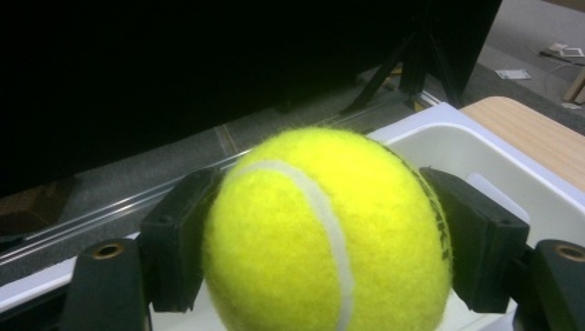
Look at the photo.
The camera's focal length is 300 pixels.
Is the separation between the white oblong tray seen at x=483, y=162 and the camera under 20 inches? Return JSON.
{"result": true}

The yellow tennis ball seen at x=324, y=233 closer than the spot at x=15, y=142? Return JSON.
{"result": true}

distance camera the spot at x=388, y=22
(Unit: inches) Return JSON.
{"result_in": 46.8}

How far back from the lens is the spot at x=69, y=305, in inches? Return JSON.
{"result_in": 2.0}

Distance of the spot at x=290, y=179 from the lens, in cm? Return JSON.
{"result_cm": 6.7}

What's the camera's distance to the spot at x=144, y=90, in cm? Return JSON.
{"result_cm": 96.6}

